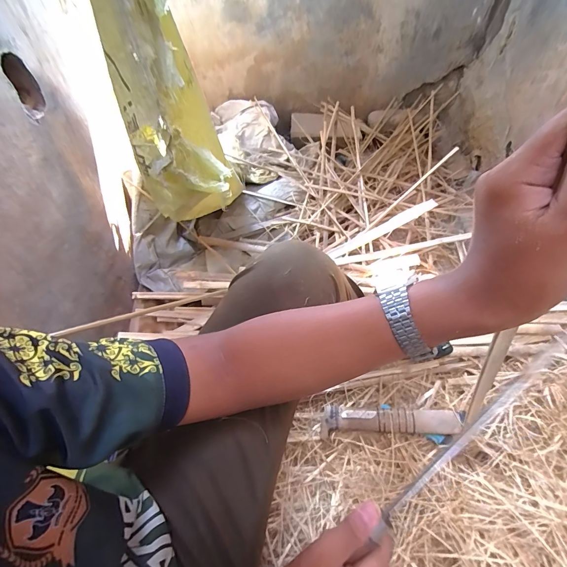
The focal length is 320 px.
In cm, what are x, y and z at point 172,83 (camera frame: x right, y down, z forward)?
(-18.7, -33.8, 54.6)

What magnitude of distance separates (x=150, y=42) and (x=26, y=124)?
26.6 cm

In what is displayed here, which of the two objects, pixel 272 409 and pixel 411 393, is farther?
pixel 411 393

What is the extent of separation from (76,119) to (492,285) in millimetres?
858

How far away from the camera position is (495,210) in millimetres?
187

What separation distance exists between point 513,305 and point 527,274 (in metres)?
0.021

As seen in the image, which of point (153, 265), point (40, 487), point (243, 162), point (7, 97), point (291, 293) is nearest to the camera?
point (40, 487)

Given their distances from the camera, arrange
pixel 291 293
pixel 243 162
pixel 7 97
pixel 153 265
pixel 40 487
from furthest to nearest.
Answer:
pixel 243 162, pixel 153 265, pixel 7 97, pixel 291 293, pixel 40 487

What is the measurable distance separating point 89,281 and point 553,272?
798 millimetres

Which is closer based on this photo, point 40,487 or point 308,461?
point 40,487

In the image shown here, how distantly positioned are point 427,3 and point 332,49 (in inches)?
12.61

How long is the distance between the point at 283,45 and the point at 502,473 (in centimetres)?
139.3

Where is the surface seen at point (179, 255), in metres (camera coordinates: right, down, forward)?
(-0.307, -0.083, 0.960)

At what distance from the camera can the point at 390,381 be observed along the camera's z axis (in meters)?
0.738

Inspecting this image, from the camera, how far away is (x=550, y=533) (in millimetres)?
489

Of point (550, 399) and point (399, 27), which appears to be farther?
point (399, 27)

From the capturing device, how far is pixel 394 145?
45.22 inches

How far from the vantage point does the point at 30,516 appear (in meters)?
0.204

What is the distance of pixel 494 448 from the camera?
0.626m

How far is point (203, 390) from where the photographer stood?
0.279m

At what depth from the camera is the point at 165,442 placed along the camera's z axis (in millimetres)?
364

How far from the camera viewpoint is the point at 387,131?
1245mm

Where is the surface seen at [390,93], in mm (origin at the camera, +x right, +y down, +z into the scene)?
(425, -754, 1285)
